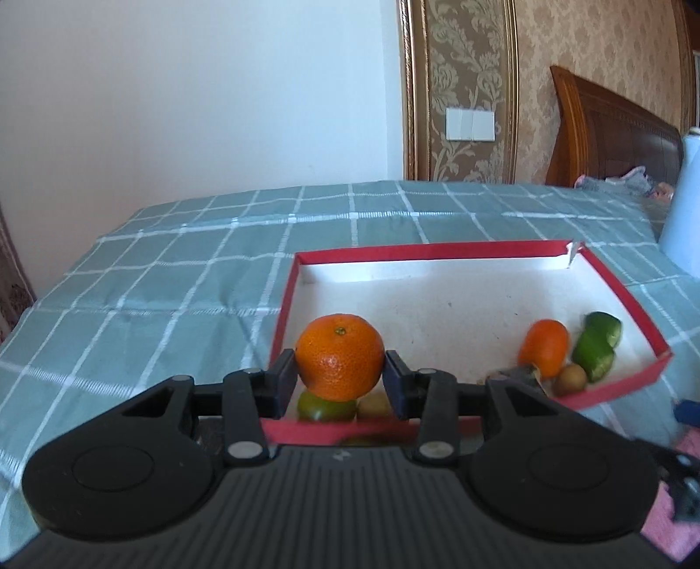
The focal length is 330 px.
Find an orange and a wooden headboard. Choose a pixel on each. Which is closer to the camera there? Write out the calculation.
Orange: pixel (339, 352), depth ≈ 12.6 cm
Wooden headboard: pixel (599, 117), depth ≈ 80.1 cm
Compare the depths: 12.6 < 80.1
Answer: orange
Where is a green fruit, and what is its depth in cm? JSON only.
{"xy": [312, 408], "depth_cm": 16.1}
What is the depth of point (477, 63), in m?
0.673
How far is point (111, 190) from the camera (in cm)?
65.6
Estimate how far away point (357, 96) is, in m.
0.732
